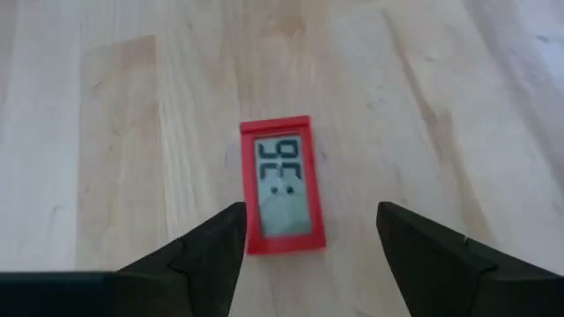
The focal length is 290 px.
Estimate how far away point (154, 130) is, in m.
0.160
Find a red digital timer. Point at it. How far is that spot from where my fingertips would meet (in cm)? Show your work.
Where the fingertips would meet: at (310, 211), depth ~ 11.0 cm
Red digital timer: at (285, 219), depth ~ 13.3 cm
Forward = object depth - fingertip depth = 13.3 - 11.0 = 2.3 cm
Right of the fingertips ~ -1.0 cm
Down from the fingertips ~ 0.8 cm
Straight-line distance = sqrt(forward**2 + right**2 + down**2) = sqrt(2.3**2 + (-1.0)**2 + 0.8**2) = 2.6 cm
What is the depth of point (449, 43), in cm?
15.8
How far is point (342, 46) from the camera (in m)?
0.164
